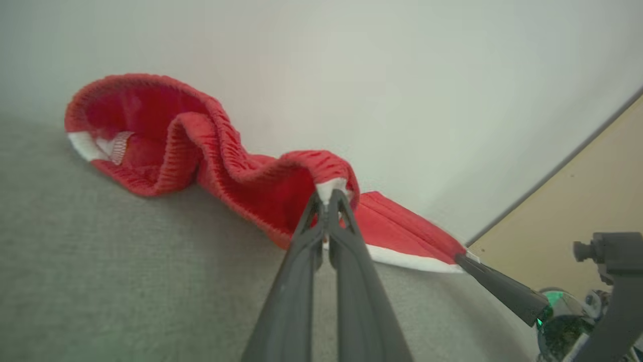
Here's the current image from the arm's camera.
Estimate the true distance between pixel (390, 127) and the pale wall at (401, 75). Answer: about 9.5 centimetres
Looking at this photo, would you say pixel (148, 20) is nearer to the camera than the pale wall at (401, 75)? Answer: yes
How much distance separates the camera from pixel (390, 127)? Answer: about 44.5 centimetres
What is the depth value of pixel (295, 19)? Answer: about 27.0 centimetres
